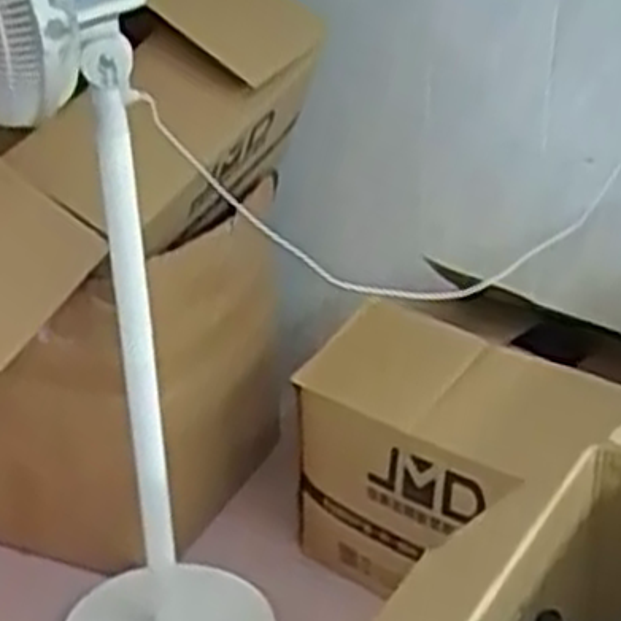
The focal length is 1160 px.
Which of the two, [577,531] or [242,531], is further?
[242,531]

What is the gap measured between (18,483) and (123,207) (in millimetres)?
584

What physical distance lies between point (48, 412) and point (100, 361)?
147 mm

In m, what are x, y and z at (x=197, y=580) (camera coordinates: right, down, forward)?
(-0.159, 0.381, 1.647)

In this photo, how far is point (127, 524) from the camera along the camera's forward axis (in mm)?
1644

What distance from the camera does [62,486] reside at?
5.551 feet

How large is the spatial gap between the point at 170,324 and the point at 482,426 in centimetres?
49.8

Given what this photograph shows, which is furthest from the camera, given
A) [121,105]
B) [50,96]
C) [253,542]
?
[253,542]

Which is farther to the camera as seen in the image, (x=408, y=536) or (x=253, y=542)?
(x=253, y=542)

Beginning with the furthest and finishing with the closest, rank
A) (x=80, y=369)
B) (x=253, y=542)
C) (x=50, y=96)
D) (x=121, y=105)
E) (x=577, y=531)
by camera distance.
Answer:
(x=253, y=542) → (x=80, y=369) → (x=121, y=105) → (x=50, y=96) → (x=577, y=531)

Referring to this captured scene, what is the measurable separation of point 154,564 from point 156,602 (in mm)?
54

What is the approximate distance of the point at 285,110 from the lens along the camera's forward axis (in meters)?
1.713

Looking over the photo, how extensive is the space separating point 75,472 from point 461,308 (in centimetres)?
60.6

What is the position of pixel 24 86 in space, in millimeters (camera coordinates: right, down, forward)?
(-274, -215, 1115)

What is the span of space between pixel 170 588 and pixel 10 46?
835 millimetres

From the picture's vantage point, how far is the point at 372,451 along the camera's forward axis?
1611 millimetres

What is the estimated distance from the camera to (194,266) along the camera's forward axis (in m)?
1.663

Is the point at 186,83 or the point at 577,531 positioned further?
the point at 186,83

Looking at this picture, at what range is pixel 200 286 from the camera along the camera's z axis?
5.524 ft

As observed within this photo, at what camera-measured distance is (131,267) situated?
140.6cm

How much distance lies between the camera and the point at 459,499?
152.6cm

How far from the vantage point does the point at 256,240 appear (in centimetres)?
166.3

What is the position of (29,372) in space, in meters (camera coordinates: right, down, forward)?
(-0.402, 0.088, 1.668)
